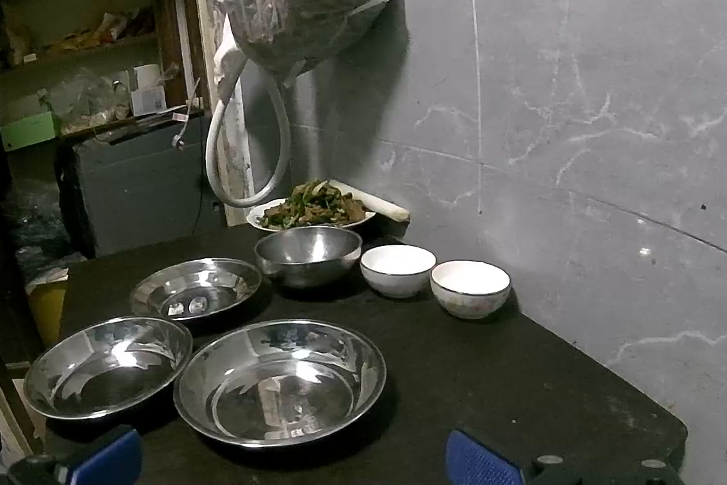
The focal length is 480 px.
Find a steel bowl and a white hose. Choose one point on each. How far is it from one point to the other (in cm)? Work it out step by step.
Steel bowl: pixel (272, 384), depth ≈ 39.5 cm
White hose: pixel (215, 127), depth ≈ 83.9 cm
Difference across the image ≈ 42.2 cm
Depth difference = 83.9 − 39.5 = 44.4 cm
Distance = √(difference across the image² + depth difference²) = √(42.2² + 44.4²) = 61.3 cm
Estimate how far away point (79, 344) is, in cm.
45.9
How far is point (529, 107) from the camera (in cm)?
39.2
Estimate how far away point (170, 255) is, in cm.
72.9
